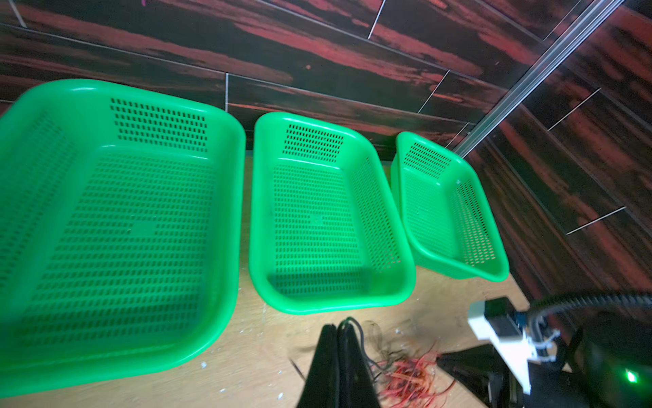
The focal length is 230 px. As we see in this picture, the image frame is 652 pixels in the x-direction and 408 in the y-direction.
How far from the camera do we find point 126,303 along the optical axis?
29.3cm

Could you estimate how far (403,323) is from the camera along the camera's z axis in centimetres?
43.3

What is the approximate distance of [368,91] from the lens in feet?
1.641

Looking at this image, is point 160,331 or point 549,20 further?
point 549,20

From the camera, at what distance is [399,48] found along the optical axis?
0.439m

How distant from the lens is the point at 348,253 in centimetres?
46.1

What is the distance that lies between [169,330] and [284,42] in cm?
43.0

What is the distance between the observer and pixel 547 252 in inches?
23.83

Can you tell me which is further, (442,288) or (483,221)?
(483,221)

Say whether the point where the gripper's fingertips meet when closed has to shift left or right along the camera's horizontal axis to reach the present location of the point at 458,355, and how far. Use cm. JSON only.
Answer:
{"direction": "right", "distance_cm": 17.3}

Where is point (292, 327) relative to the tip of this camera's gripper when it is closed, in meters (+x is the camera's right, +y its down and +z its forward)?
(-0.068, 0.124, 0.263)

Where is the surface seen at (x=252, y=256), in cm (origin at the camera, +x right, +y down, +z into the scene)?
(-10.7, 5.8, 29.3)

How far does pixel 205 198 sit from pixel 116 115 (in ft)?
0.587

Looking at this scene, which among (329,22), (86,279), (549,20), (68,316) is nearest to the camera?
(68,316)

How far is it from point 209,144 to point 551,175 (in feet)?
2.675

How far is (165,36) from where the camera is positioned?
327 millimetres

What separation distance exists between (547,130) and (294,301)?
29.31 inches

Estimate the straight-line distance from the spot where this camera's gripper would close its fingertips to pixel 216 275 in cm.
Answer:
26.4

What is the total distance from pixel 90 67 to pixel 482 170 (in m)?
0.934

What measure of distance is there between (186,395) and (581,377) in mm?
450

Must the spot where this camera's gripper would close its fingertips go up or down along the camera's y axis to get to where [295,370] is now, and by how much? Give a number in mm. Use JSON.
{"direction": "down", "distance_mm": 168}

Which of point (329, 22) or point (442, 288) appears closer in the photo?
point (329, 22)

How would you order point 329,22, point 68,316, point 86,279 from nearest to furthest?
point 68,316, point 86,279, point 329,22

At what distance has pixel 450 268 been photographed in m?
0.480

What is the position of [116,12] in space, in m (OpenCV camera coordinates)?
(-0.284, -0.235, 0.296)

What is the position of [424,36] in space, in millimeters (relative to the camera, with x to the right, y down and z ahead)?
(168, -305, 438)

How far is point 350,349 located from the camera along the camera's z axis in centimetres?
7.6
